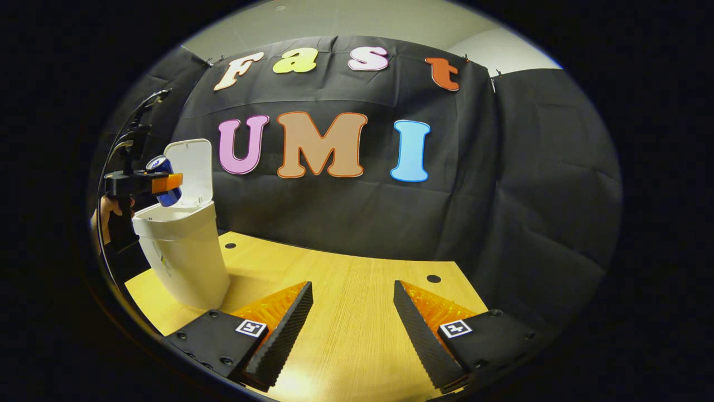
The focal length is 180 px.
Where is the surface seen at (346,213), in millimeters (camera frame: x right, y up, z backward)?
(-21, 23, -669)

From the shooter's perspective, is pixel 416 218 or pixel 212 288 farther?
pixel 416 218

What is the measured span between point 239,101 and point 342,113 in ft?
1.684

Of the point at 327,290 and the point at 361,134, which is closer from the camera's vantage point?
the point at 327,290

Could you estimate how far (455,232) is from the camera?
26.97 inches

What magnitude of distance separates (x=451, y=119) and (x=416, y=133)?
192 millimetres

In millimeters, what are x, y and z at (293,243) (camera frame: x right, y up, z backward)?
(-242, -116, -720)

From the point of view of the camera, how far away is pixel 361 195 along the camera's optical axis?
648 millimetres

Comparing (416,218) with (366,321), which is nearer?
(366,321)

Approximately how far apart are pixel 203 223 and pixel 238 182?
0.450 metres

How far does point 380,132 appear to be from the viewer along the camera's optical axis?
58.5 cm

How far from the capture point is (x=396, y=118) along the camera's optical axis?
22.46 inches

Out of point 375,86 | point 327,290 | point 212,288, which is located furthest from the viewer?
point 375,86

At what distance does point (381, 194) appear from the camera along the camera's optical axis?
645 mm

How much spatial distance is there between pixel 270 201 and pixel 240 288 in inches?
15.83

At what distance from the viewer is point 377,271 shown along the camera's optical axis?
1.763 feet

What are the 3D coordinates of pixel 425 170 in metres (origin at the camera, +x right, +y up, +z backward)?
(0.267, 0.199, -0.618)

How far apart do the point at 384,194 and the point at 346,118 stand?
0.340 metres

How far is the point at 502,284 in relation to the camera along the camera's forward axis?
55.8 cm

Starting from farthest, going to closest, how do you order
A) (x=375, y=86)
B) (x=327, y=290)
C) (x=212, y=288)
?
(x=375, y=86), (x=327, y=290), (x=212, y=288)

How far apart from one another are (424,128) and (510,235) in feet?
1.998

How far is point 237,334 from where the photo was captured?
5.6 centimetres

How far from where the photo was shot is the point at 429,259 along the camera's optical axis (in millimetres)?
727
